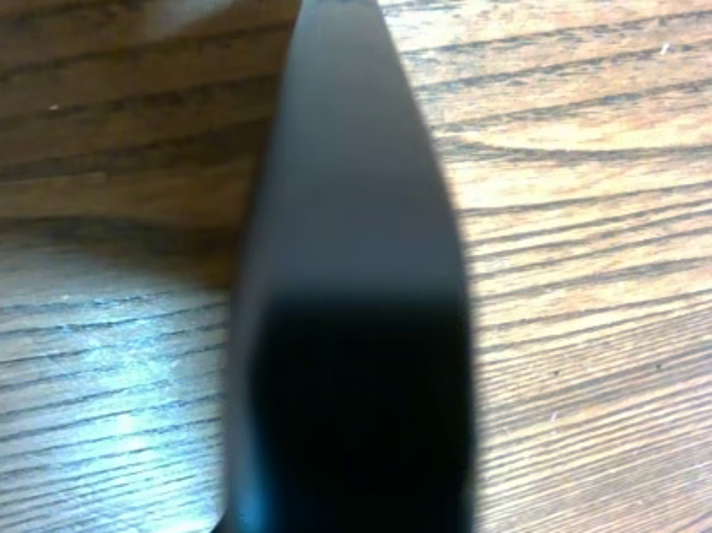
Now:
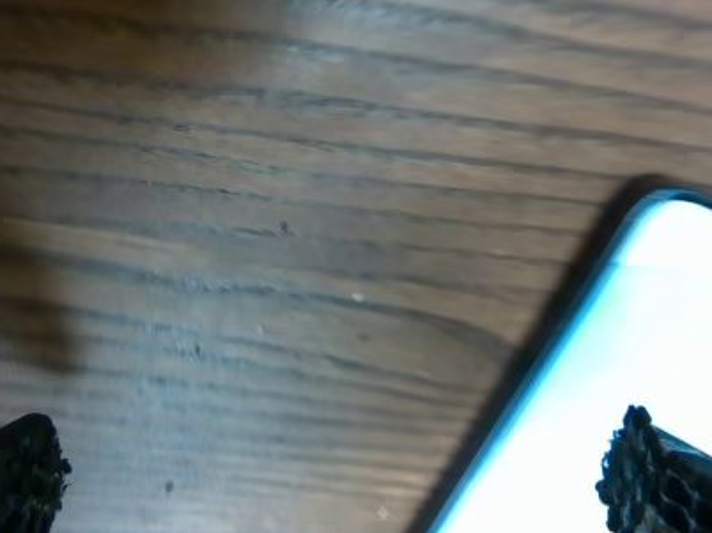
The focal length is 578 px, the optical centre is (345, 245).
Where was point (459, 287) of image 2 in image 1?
[28, 171]
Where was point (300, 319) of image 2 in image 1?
out of view
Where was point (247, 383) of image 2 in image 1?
out of view
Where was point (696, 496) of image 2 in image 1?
on the gripper
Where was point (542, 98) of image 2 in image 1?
out of view
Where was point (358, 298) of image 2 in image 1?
out of view
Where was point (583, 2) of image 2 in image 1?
out of view
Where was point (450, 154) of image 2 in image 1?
out of view
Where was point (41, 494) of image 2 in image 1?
on the gripper
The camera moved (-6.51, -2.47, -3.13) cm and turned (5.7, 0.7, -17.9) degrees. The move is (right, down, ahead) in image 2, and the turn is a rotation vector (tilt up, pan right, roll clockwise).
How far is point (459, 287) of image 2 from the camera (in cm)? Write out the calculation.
Same point in image 1: (28, 171)
Lens distortion: small
With the camera's turn undone = (28, 171) rotated by (-5.7, -0.7, 17.9) degrees = (53, 134)
Parallax in x = 53 - 459 = -406 px
Pixels from centre = 53 - 345 = -292 px
Depth = (focal length × move right - pixels from centre × move ahead) / parallax = (578 × (-6.51) - (-292) × (-3.13)) / (-406) = (-3762.78 - 913.96) / (-406) = -4676.74 / (-406) = 11.5 cm
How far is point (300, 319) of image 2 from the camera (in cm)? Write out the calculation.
Same point in image 1: out of view, so can't triangulate
Depth ≈ 11.0 cm
